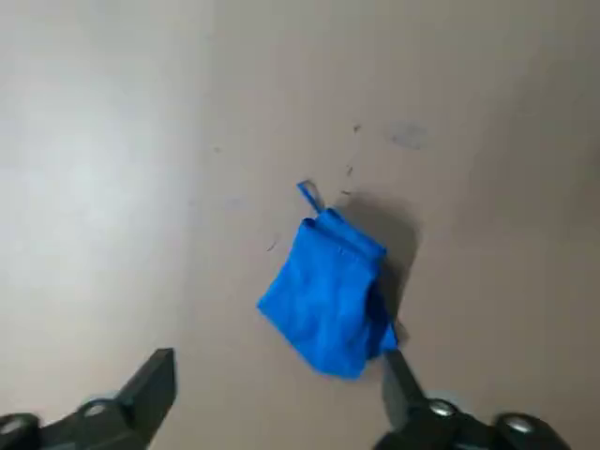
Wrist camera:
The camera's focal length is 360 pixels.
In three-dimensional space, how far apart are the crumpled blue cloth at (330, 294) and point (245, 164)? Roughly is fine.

About 0.15 m, straight-line.

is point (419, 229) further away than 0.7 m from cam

no

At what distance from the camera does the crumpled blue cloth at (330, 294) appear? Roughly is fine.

Close to 0.34 m.

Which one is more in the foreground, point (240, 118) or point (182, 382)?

The closer one is point (240, 118).

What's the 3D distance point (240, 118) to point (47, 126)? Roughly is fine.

Straight line: 0.19 m.

